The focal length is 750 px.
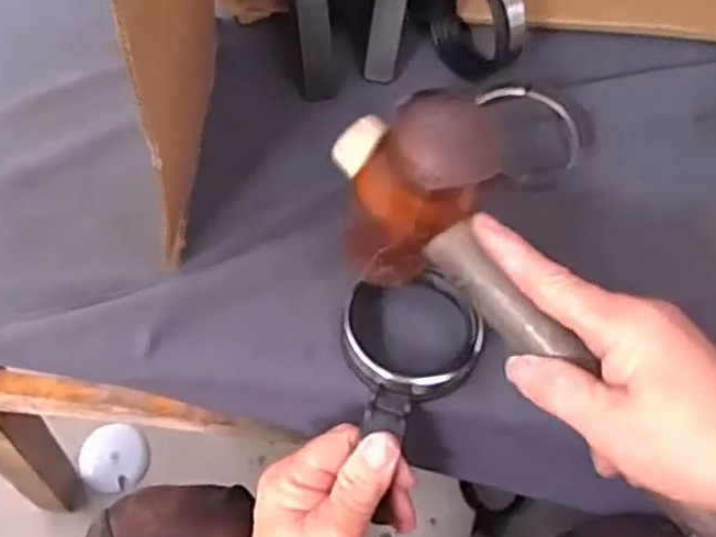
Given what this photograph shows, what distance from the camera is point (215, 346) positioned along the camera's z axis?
1.333ft

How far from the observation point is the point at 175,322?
15.70 inches

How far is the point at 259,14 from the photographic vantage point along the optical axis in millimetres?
529

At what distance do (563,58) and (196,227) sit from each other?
0.281m

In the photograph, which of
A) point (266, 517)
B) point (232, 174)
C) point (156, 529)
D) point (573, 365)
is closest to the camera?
point (573, 365)

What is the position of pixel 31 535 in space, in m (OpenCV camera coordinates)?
(-0.356, 0.288, 0.801)

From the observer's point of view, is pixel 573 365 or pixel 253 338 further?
pixel 253 338

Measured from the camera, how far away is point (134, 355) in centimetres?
39.3

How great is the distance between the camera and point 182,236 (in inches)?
17.15

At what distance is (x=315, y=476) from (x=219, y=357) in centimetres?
8.2

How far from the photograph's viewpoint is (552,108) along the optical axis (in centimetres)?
48.5

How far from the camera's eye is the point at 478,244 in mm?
344

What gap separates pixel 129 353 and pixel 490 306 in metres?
0.188

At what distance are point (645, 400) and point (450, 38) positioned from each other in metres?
0.311

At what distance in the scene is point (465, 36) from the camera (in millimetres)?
528

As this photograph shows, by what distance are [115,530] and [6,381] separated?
181mm

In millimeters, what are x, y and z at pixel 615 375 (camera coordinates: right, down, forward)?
(99, 41, 312)

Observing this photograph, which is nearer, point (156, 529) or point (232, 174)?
point (156, 529)

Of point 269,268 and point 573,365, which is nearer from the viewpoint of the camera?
point 573,365

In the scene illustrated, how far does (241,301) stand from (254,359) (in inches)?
1.28

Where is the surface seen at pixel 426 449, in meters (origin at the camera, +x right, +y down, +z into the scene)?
(0.038, 0.104, 0.454)

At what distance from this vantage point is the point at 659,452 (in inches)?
11.83

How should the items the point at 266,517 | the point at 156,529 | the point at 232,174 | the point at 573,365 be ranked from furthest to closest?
the point at 232,174
the point at 156,529
the point at 266,517
the point at 573,365
